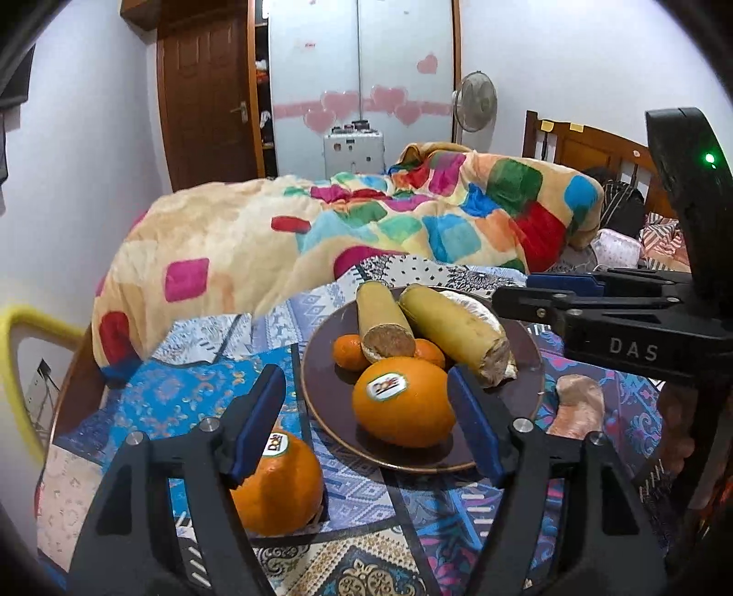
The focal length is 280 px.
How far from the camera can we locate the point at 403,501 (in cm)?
13.7

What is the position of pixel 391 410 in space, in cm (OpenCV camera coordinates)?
(1.2, 5.7, 13.1)

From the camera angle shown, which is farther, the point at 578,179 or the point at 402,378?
the point at 578,179

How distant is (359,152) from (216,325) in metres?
1.449

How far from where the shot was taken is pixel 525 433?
0.216ft

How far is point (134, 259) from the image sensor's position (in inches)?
17.07

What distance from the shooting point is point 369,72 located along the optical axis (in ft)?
4.933

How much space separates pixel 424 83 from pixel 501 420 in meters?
2.269

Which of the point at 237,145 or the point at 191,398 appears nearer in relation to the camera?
the point at 191,398

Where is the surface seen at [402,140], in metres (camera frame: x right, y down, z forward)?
(0.262, -1.145, 1.842)

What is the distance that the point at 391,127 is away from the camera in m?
1.775

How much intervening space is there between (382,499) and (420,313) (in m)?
0.142

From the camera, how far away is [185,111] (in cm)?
164.2

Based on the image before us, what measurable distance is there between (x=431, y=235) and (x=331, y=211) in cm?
21.1

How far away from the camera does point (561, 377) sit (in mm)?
197

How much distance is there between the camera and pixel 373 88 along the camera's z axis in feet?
5.182

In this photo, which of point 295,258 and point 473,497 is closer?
point 473,497

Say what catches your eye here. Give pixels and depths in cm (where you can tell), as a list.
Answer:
- bright patchwork blanket [367,229]
- dark brown plate [329,367]: 22.2 cm
- large orange [403,404]: 13.0 cm
